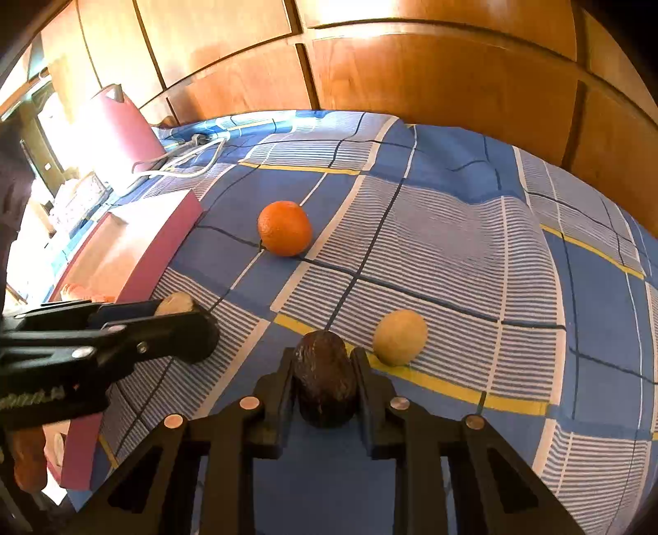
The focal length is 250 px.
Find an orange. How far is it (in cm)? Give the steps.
Pixel: (284, 228)
Opposite edges: (277, 201), (292, 256)
Span in the image = √((292 - 277)² + (256 - 201)²) = 57 px
True span ≈ 4.0 cm
Distance from the camera = focal length × true span / span in the image = 250 × 4.0 / 57 = 17.5 cm
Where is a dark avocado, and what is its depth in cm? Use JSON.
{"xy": [324, 379], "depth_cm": 9.4}
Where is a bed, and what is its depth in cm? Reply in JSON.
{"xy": [452, 246], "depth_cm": 15.8}
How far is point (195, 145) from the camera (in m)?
0.442
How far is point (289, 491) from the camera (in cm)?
9.0
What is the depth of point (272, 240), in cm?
16.4
